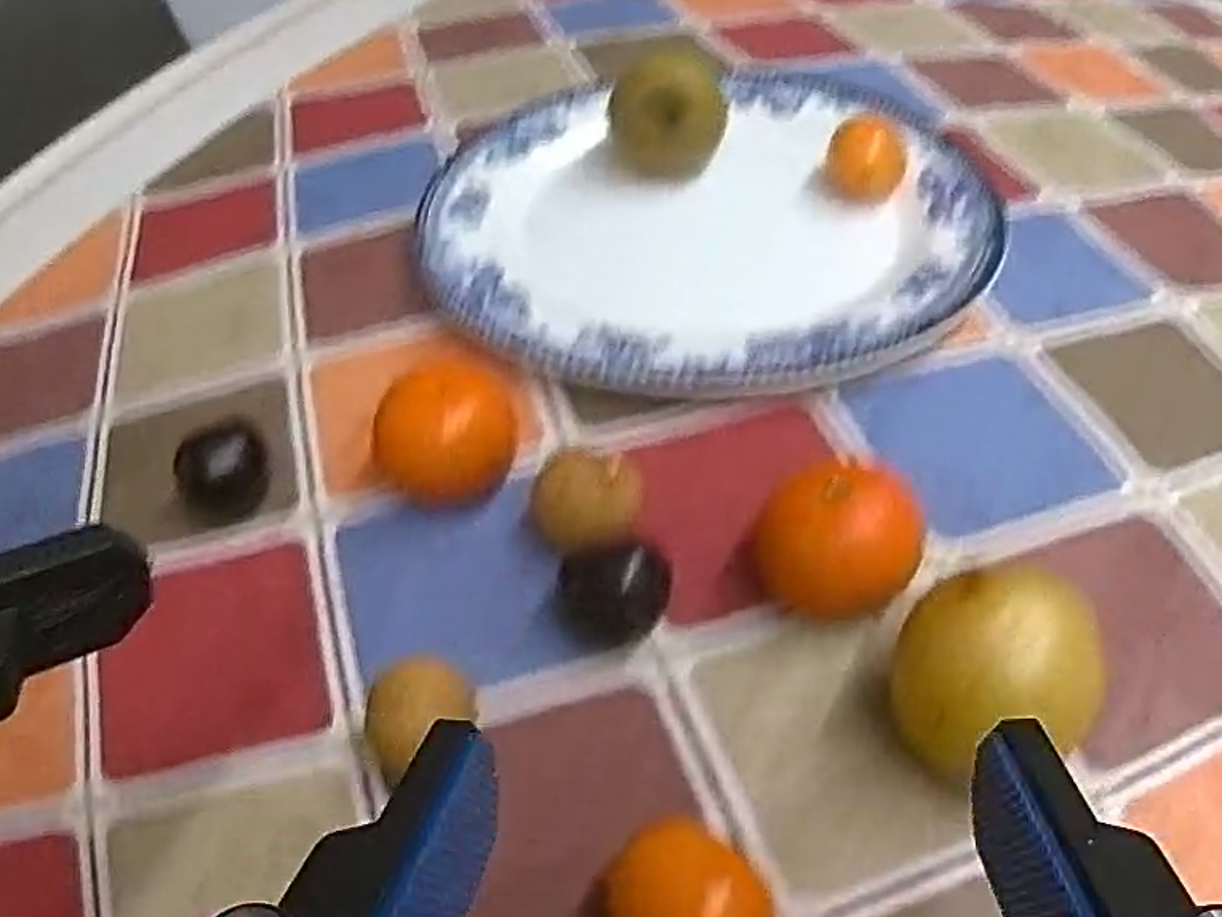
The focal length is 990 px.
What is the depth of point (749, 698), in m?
0.230
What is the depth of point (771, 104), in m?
0.419
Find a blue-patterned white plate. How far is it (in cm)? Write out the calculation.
Position in the image: (741, 277)
Opposite edges: (416, 253), (1003, 219)
Size in the image = √((1003 - 416)² + (253 - 219)²) = 588 px
Real size ≈ 21.4 cm
Depth = focal length · real size / size in the image = 990 · 21.4 / 588 = 36.0 cm
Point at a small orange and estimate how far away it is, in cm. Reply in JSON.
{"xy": [688, 912], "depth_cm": 17.0}
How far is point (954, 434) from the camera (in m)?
0.292
